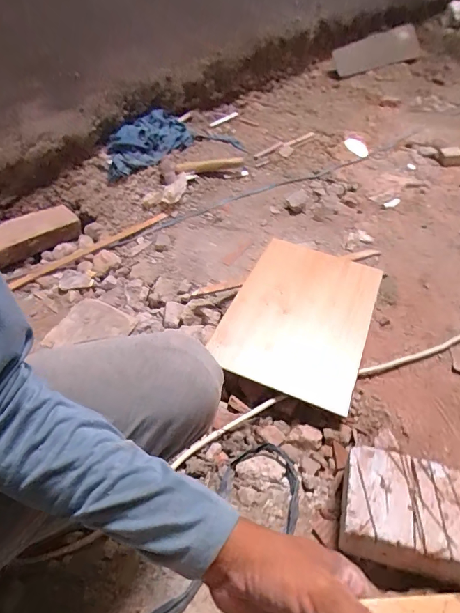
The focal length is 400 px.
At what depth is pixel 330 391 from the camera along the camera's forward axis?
669 mm

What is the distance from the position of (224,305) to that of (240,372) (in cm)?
22.4

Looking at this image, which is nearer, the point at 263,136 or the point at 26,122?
the point at 26,122

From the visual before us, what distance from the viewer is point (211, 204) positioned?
3.745ft

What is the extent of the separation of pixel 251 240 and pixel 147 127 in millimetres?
539

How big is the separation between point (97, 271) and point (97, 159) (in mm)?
428

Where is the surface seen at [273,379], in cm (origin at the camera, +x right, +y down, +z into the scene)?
(7.5, 12.7, 68.5)

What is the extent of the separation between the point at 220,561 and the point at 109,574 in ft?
1.116

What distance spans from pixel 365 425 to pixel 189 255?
589 mm

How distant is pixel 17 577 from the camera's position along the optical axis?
1.696 ft

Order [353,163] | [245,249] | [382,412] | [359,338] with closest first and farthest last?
[382,412] < [359,338] < [245,249] < [353,163]

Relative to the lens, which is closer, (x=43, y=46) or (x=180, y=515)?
(x=180, y=515)

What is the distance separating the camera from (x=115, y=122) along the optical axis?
1.222 m

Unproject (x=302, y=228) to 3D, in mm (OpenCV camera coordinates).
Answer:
(194, -211, 1064)

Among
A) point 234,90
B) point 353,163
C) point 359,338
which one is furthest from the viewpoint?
point 234,90

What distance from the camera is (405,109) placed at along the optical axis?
165.8 centimetres

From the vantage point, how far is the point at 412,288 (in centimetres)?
89.1

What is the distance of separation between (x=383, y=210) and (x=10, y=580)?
113.6 cm

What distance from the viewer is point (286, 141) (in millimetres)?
1412

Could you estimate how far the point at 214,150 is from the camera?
52.09 inches

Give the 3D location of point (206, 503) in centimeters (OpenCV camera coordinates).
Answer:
(-1.7, 14.6, 29.3)

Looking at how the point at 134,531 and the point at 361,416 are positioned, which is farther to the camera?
the point at 361,416

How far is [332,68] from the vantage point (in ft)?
6.954
